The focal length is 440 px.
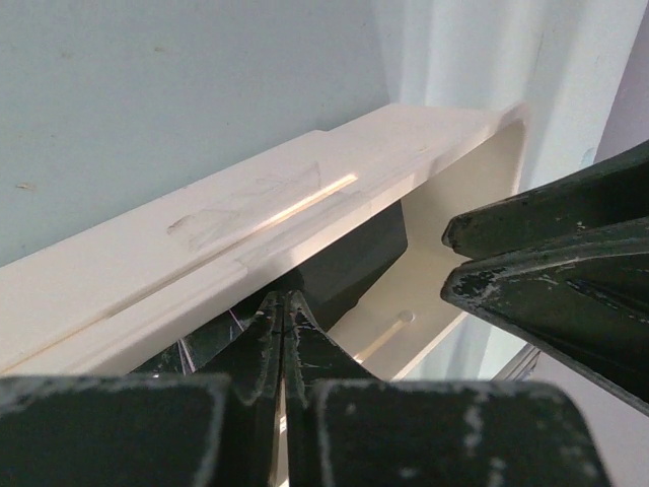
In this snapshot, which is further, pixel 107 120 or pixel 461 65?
pixel 461 65

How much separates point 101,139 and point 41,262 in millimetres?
39

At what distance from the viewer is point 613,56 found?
0.444 meters

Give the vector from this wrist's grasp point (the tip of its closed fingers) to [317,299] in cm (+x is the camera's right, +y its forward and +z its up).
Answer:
(1.1, 3.1, -0.4)

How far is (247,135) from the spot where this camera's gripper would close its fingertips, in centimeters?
6.2

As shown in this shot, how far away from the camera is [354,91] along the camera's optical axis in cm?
19.5

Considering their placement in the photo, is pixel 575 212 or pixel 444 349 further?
pixel 444 349

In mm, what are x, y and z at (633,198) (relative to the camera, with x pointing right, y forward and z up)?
(104, 156, 15)

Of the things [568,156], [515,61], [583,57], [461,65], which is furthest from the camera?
[568,156]

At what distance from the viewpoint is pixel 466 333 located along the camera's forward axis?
43.6 cm

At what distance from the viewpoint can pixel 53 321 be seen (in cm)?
9.0

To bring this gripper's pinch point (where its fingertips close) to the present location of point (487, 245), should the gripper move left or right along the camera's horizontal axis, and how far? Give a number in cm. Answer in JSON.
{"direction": "right", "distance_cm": 7.7}

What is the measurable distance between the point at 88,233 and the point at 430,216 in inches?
6.59

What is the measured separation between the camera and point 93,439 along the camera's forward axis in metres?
0.030

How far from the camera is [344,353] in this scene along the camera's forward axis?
0.091 m

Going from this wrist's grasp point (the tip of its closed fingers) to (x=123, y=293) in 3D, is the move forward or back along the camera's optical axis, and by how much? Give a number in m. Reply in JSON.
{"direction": "back", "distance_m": 0.052}

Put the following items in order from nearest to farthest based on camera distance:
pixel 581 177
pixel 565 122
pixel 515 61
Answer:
pixel 581 177 → pixel 515 61 → pixel 565 122

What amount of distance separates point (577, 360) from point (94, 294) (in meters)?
0.138

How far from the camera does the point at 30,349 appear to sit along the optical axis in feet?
0.274

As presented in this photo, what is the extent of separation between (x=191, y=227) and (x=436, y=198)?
14.5 cm

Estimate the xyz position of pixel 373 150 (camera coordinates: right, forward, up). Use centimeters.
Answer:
(1.7, 15.6, 3.3)

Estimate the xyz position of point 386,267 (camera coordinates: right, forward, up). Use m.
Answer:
(0.031, 0.224, -0.012)

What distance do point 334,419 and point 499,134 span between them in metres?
0.184

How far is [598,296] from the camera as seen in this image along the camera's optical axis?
13.1cm

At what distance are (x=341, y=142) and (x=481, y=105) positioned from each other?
0.157 metres

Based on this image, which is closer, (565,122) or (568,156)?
(565,122)

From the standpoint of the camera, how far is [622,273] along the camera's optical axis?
0.417 ft
